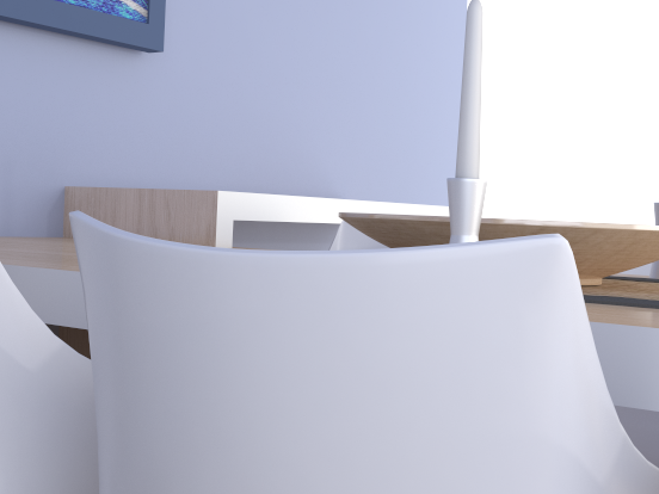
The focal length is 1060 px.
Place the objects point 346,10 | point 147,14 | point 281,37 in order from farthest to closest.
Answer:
point 346,10
point 281,37
point 147,14

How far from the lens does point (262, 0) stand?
10.2 feet

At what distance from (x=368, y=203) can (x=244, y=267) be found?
2.05m

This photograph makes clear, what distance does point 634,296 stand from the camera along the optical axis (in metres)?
1.26

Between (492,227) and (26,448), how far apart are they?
580mm

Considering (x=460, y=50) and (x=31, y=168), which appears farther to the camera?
(x=460, y=50)

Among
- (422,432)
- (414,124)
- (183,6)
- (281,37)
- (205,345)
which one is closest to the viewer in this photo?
(422,432)

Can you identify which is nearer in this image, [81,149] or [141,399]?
[141,399]

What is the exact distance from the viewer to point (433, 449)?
2.34ft

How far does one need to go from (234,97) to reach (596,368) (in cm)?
239

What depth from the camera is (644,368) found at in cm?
89

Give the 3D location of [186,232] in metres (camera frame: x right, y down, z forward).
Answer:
(-0.31, -0.03, 2.27)

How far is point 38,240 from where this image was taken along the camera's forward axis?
2.19 meters

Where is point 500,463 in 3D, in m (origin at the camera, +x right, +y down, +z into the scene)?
(0.11, 0.14, 0.71)

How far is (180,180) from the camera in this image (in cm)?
284

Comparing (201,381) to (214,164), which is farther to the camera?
(214,164)

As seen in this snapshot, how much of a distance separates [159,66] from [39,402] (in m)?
1.79

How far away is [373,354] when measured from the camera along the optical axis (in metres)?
0.71

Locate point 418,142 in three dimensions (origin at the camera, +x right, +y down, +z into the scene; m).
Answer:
(0.33, -0.39, 4.01)

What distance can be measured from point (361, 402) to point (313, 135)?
8.89 ft

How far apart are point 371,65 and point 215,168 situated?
0.95 m

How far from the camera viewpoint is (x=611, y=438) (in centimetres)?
76

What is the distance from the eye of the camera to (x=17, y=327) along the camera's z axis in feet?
3.40
